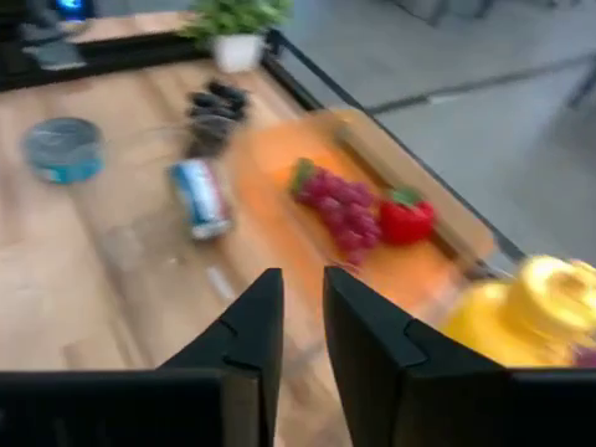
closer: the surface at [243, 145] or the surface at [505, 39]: The surface at [243, 145].
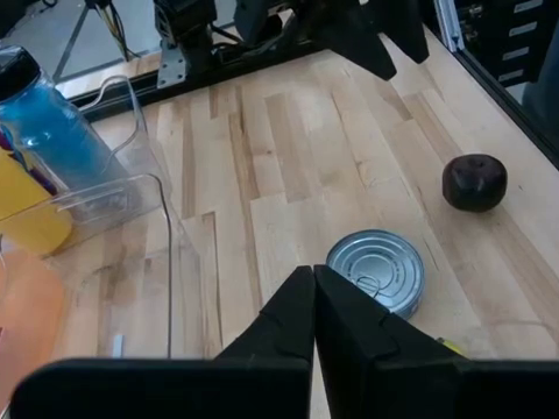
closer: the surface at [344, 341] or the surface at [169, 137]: The surface at [344, 341].
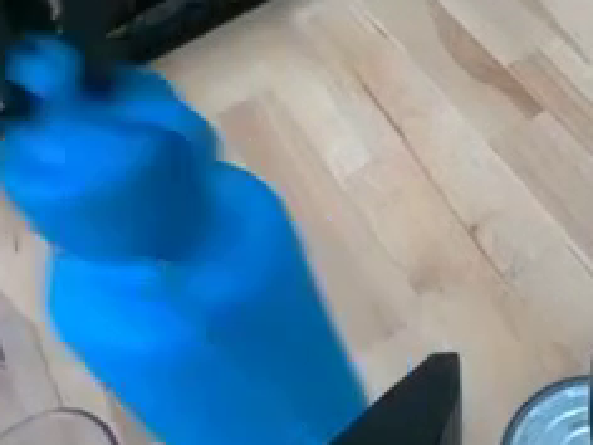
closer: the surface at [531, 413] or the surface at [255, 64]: The surface at [531, 413].
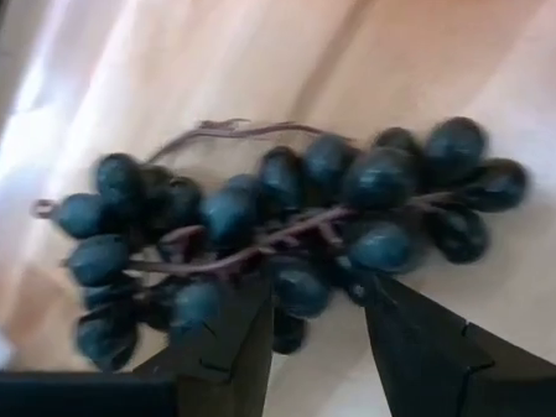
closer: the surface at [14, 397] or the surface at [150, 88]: The surface at [14, 397].
